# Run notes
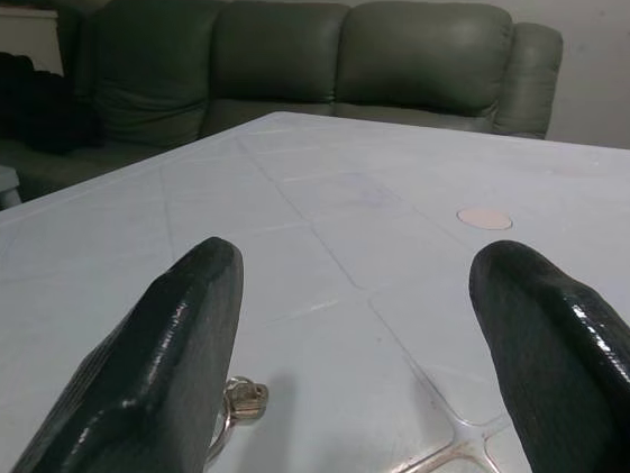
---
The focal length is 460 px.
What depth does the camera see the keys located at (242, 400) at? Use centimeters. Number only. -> 20.3
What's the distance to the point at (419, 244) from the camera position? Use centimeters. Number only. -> 36.5
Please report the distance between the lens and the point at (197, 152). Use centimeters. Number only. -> 58.8
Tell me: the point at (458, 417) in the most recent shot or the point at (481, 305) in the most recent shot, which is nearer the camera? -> point at (481, 305) in the most recent shot
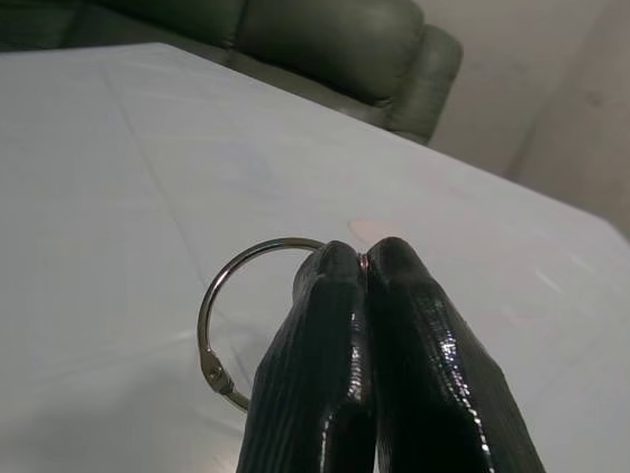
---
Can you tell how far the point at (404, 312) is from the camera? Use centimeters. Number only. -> 7.0
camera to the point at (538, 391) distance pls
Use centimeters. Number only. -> 26.4
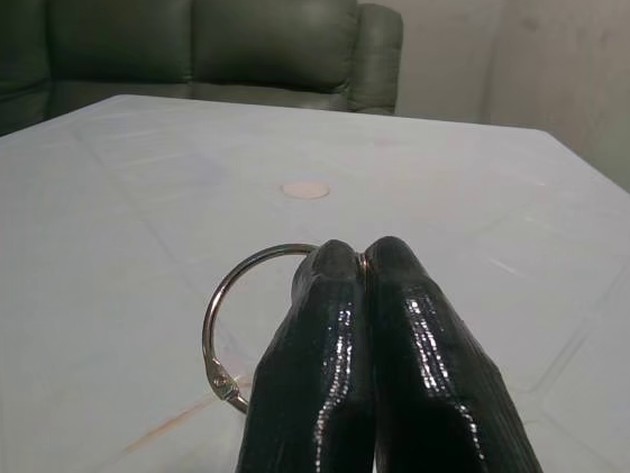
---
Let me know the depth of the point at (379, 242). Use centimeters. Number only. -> 9.9
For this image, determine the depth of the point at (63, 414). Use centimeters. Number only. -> 20.4
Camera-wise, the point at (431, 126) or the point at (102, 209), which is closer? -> point at (102, 209)
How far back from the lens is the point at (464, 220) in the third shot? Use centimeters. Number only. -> 43.2
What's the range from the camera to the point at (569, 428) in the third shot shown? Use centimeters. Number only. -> 21.3
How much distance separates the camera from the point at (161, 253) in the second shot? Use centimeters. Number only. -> 25.3
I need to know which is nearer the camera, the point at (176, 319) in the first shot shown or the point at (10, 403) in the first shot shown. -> point at (176, 319) in the first shot shown
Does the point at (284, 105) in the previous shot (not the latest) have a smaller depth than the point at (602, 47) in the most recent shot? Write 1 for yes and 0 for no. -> 1
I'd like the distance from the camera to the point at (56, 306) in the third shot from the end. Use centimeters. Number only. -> 26.8
